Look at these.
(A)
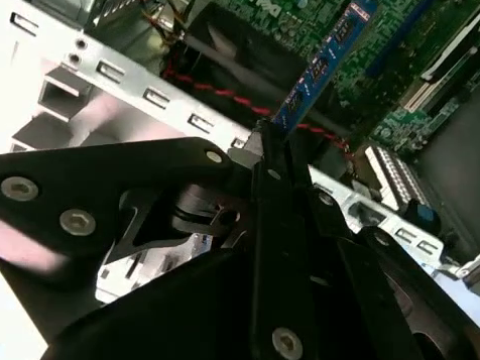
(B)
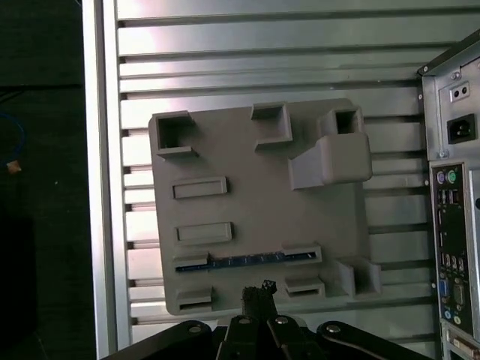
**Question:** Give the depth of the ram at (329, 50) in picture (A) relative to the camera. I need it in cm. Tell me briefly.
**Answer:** 15 centimetres, roughly.

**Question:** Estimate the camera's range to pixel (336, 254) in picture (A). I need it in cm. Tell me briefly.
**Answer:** Roughly 10 centimetres.

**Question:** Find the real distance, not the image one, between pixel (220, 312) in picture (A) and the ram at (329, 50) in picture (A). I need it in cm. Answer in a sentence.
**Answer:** It comes to 11 centimetres.

